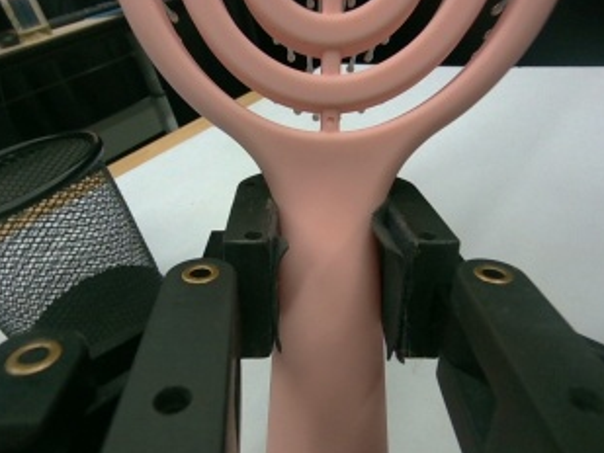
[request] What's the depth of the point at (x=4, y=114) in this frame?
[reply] 149.7 cm
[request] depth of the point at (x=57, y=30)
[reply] 121.2 cm
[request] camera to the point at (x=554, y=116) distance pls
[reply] 33.4 cm
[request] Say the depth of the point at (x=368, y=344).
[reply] 9.2 cm
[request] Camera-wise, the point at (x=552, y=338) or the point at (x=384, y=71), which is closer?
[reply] the point at (x=552, y=338)
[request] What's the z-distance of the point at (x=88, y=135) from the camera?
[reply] 21.4 cm
